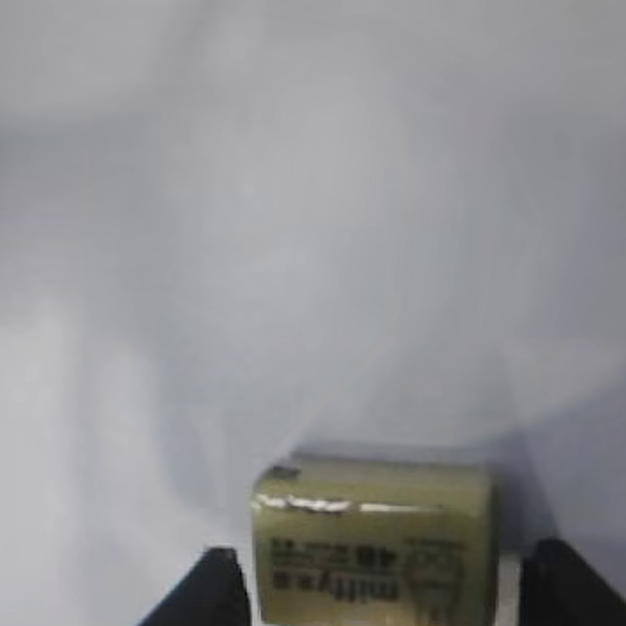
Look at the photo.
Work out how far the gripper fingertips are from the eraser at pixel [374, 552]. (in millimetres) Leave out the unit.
16
